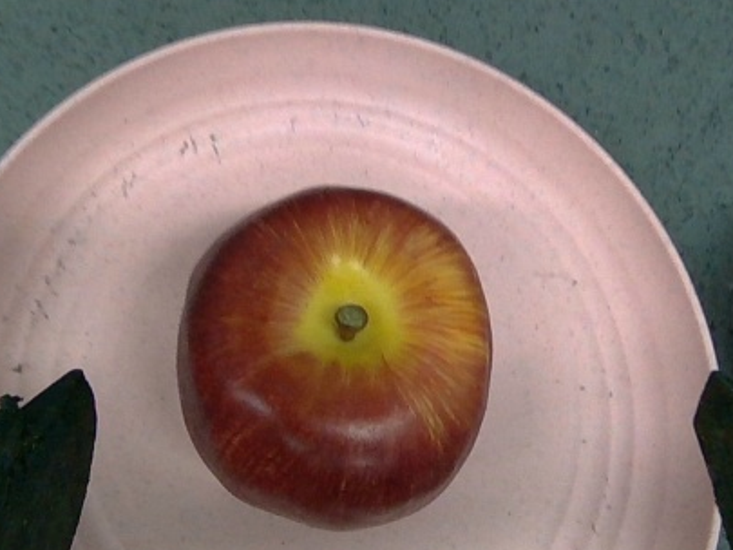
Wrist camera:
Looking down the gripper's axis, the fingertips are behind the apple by four centimetres.
